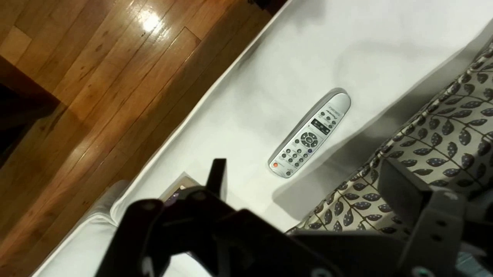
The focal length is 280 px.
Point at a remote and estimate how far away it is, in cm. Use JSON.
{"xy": [312, 131], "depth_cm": 43.9}
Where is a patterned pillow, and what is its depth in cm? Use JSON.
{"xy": [440, 143], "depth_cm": 35.7}
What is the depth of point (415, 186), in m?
0.13
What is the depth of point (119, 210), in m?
0.53
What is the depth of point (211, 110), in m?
0.45
